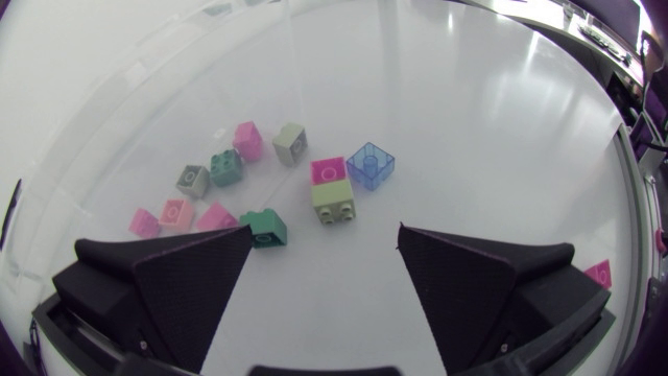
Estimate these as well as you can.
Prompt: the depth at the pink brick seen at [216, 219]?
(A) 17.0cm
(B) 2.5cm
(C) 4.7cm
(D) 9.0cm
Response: A

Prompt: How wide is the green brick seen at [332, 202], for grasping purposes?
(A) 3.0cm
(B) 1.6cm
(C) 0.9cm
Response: A

